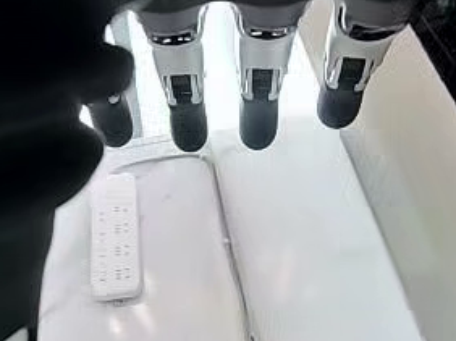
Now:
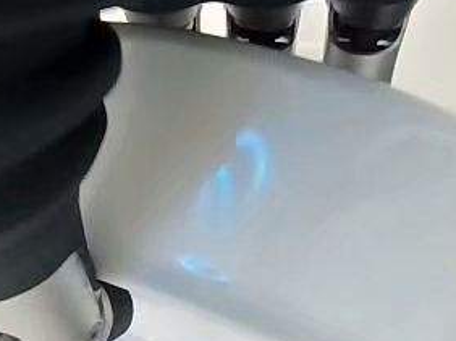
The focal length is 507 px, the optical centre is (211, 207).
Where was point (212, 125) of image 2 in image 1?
out of view
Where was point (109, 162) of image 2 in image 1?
out of view
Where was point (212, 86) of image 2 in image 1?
out of view
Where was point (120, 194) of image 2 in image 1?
out of view
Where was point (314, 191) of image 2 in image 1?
out of view
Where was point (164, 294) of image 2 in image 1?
out of view
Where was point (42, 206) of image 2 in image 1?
on the gripper
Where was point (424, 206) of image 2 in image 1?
out of view
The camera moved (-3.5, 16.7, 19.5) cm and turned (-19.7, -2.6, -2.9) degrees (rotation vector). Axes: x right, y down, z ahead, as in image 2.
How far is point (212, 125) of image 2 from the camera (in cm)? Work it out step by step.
In image 1: out of view, so can't triangulate
Depth by eye ≈ 9.3 cm
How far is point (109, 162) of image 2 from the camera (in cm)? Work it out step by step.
In image 1: out of view, so can't triangulate
Depth by eye ≈ 10.1 cm
